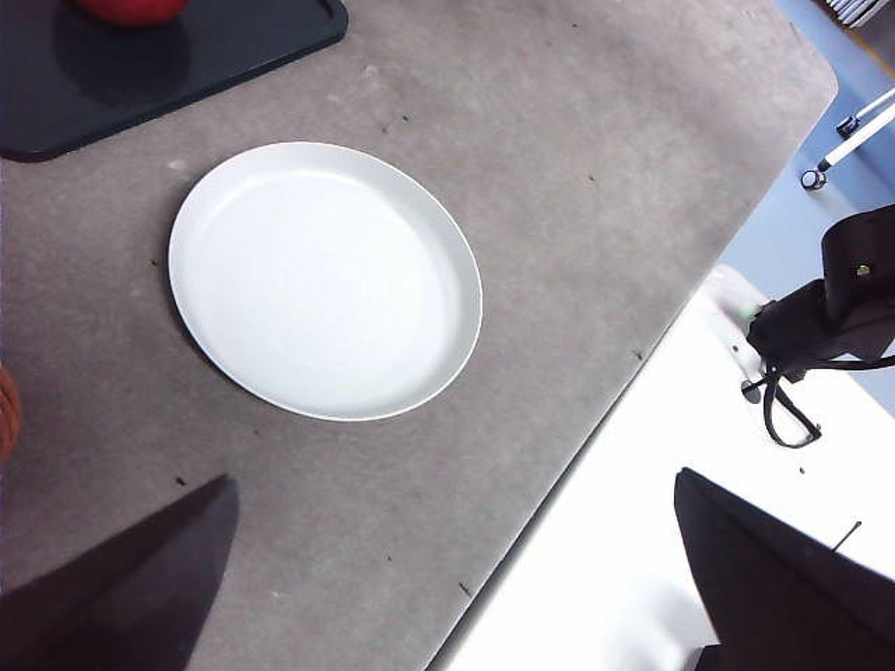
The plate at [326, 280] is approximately 18.8 centimeters in width.
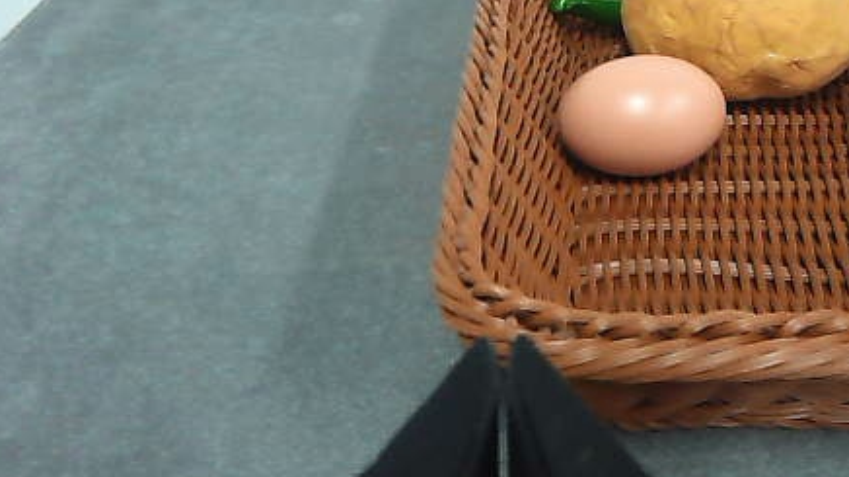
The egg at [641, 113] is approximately 5.9 centimeters in width.
